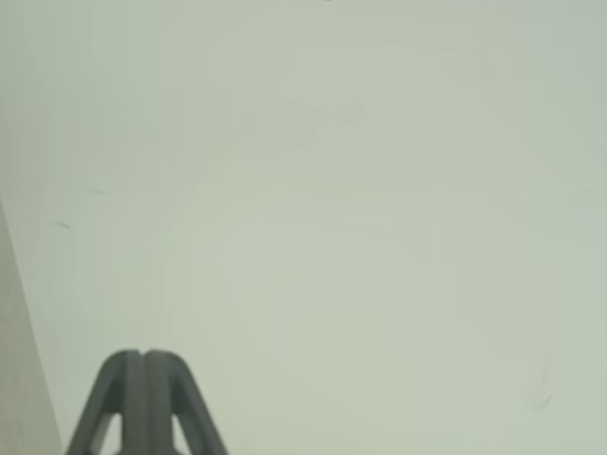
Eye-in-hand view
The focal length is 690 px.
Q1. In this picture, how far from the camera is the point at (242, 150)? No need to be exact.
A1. around 64 cm

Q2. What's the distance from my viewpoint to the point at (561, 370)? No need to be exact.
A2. around 78 cm

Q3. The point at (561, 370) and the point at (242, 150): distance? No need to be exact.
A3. around 41 cm

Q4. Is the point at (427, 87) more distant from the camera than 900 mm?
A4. no

